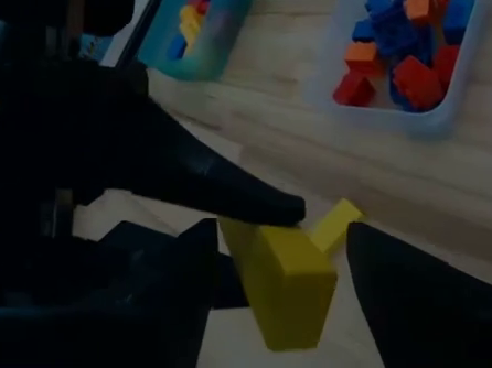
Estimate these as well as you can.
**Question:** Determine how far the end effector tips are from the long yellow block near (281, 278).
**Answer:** Estimated at 1.9 centimetres.

